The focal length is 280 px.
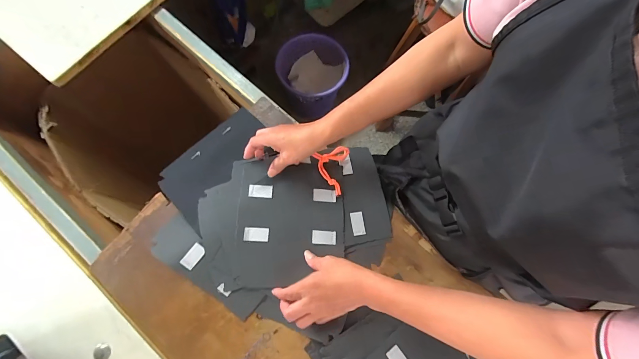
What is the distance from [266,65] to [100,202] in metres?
1.038

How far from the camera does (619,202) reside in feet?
0.440

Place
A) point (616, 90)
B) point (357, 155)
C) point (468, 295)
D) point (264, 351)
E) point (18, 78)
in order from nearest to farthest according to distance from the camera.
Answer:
point (616, 90) → point (468, 295) → point (264, 351) → point (357, 155) → point (18, 78)

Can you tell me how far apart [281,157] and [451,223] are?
9.82 inches

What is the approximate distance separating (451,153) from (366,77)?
1.335 metres

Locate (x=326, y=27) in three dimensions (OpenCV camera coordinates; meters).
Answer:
(0.034, -0.699, 1.308)

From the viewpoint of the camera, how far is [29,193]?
1.560 feet

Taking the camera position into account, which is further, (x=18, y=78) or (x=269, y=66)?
(x=269, y=66)

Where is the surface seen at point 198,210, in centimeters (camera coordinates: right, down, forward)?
(-19.2, 4.9, 45.4)

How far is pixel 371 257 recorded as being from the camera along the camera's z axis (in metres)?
0.454

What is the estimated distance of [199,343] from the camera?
1.371ft

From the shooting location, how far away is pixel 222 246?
433 millimetres

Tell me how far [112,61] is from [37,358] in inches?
26.87

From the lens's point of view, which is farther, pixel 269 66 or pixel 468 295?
pixel 269 66

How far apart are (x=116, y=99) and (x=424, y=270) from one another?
36.54 inches

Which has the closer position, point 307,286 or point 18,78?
point 307,286

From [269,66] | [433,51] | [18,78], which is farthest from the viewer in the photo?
[269,66]

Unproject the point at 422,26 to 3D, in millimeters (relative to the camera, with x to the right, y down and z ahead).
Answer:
(281, -418, 778)

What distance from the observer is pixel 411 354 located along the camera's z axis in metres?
0.399

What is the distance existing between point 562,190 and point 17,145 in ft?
3.099

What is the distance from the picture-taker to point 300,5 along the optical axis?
140.2 cm

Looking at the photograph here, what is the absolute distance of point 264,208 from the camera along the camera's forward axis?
0.450 m

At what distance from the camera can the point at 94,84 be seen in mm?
769
